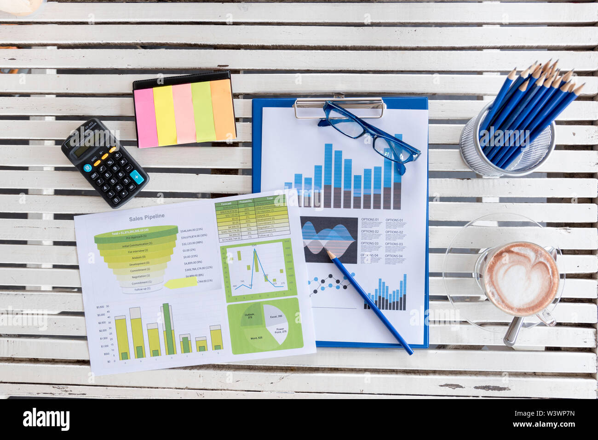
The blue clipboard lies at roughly 21.3 inches from the camera.
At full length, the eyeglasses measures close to 5.2 inches.
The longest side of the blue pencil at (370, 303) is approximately 6.6 inches.
